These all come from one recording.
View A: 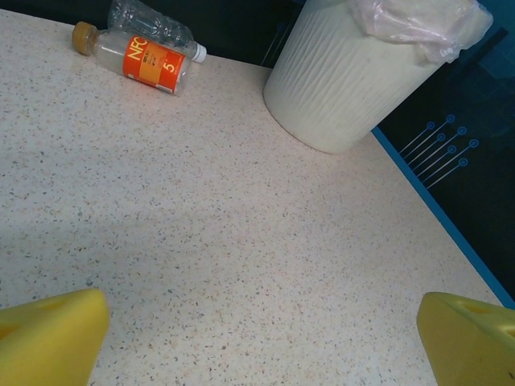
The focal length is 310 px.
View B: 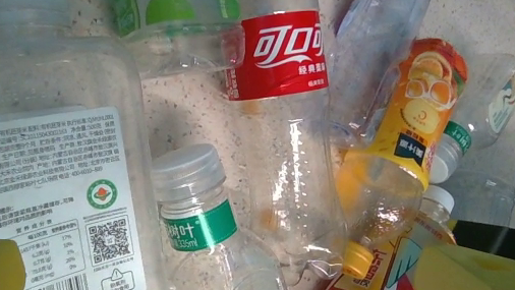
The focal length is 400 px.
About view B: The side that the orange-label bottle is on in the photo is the right.
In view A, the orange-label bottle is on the left.
